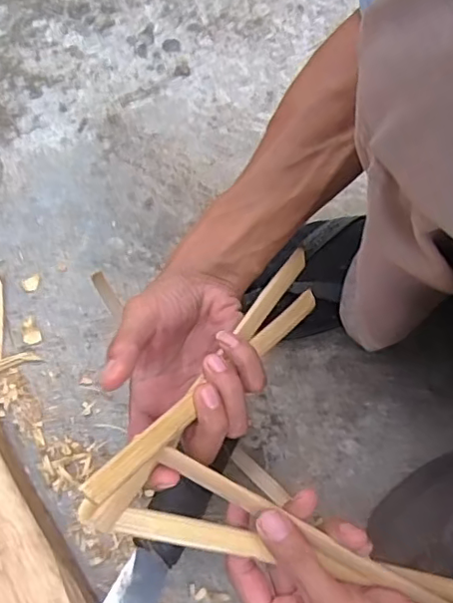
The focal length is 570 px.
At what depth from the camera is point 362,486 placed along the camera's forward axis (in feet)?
1.651

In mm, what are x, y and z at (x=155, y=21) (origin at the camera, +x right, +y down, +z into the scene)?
(-85, -333, 669)

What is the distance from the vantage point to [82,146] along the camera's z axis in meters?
0.605

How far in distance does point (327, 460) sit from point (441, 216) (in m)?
0.376

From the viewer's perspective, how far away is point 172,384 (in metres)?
0.374

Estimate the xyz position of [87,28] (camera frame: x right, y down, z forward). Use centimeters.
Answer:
(-16.4, -32.1, 65.8)

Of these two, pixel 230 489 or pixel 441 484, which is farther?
pixel 441 484

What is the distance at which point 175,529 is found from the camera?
0.335 meters

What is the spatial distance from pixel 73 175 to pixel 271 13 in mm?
318

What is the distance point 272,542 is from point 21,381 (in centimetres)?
28.6

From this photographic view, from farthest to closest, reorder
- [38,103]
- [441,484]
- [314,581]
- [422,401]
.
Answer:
[38,103]
[422,401]
[441,484]
[314,581]

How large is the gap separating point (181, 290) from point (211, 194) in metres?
0.237

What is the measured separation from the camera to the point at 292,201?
15.88 inches

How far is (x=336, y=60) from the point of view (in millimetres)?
387

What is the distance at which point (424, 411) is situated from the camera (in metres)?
0.532

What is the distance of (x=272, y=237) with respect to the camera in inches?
16.11

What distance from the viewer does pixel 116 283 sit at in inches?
21.60

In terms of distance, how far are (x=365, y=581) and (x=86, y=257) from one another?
1.206 feet

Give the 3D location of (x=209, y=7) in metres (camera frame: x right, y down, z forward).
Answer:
(-0.022, -0.354, 0.681)

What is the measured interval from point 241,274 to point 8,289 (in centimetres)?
26.0

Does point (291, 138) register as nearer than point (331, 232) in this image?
Yes

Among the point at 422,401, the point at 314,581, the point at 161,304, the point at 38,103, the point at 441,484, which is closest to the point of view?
the point at 314,581

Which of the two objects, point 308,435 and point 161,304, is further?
point 308,435
